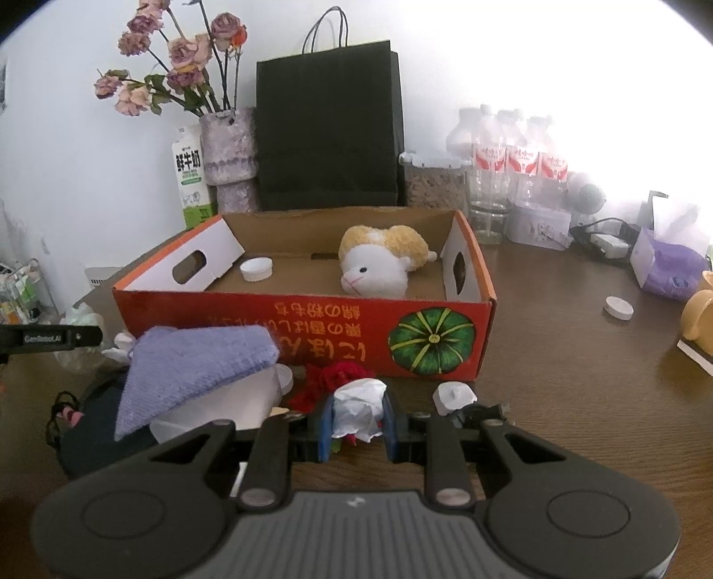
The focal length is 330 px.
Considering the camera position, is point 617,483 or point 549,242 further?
point 549,242

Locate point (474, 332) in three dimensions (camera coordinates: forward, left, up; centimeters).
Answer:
(21.3, -7.8, -0.7)

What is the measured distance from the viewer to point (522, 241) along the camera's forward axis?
1.587ft

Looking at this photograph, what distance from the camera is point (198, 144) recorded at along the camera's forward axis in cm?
56.4

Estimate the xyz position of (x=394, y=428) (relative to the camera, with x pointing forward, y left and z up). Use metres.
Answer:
(0.100, -0.011, -0.033)

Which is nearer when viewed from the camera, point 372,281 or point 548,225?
point 372,281

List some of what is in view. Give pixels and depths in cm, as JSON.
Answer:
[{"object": "jar", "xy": [434, 180], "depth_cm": 49.3}, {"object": "orange box", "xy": [311, 321], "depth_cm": 22.7}]

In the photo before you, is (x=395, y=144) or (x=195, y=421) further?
(x=395, y=144)

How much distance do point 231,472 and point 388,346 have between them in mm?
164

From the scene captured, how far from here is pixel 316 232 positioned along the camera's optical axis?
43.1 cm

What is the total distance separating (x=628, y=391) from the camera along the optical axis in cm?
21.1

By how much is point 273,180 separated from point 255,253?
7.30 inches

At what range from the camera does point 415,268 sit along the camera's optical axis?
378 mm

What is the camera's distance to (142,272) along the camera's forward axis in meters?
0.29

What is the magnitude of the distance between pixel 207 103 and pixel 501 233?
0.58 metres

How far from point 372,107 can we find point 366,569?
550 mm

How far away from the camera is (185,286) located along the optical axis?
1.126 feet

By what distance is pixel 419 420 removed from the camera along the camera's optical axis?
0.329 feet
